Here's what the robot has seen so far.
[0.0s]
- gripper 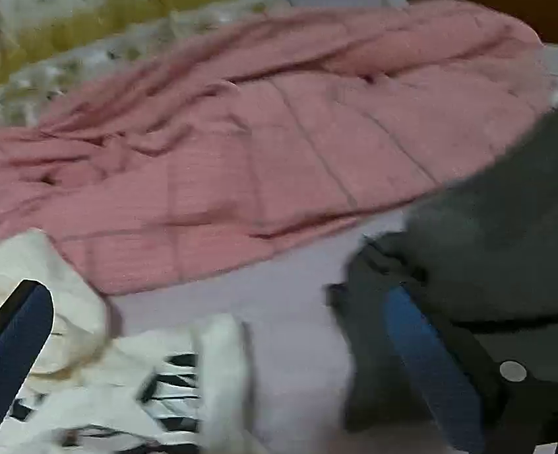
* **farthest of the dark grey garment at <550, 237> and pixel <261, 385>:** pixel <261, 385>
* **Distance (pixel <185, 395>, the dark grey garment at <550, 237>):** 28.0 centimetres
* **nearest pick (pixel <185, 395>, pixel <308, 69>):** pixel <185, 395>
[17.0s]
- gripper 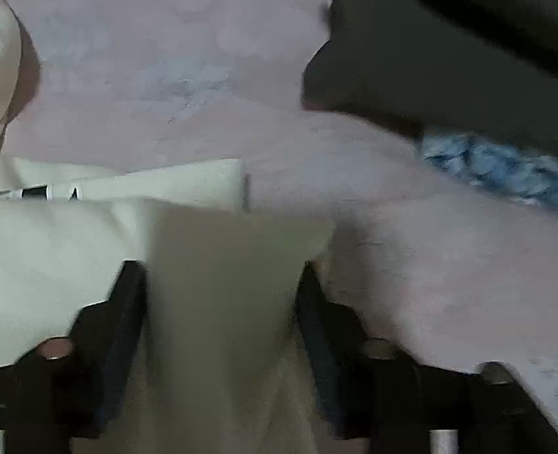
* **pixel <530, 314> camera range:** 17.9 centimetres
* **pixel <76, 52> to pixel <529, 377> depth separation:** 9.3 centimetres
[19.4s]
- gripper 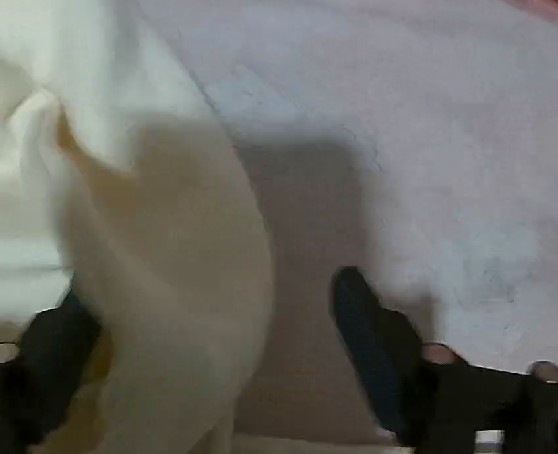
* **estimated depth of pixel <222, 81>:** 17.8 centimetres
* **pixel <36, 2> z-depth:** 11.4 centimetres
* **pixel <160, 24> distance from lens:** 19.0 centimetres
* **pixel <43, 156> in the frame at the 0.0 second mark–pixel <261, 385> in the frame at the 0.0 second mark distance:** 55.3 centimetres
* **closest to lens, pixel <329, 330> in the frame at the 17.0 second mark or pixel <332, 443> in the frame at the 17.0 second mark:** pixel <329, 330> in the frame at the 17.0 second mark
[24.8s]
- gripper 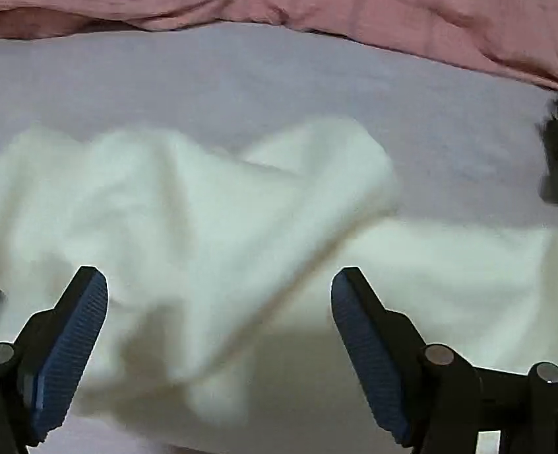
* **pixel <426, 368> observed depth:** 7.8 centimetres
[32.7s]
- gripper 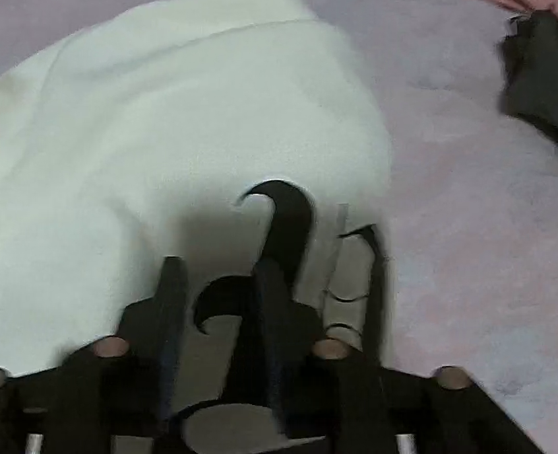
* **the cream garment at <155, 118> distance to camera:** 14.2 centimetres
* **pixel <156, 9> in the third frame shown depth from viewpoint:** 19.5 centimetres
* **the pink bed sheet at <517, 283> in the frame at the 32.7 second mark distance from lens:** 25.5 centimetres
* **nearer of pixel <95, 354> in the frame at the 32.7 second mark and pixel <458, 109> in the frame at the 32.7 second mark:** pixel <95, 354> in the frame at the 32.7 second mark
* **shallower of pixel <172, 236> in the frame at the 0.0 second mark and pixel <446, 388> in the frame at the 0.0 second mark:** pixel <446, 388> in the frame at the 0.0 second mark
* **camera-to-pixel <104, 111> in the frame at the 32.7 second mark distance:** 14.5 centimetres
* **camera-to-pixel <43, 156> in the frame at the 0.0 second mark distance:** 61.9 centimetres
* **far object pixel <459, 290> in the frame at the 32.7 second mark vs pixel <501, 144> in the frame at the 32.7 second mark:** pixel <501, 144> in the frame at the 32.7 second mark
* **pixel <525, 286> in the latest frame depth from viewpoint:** 25.5 centimetres
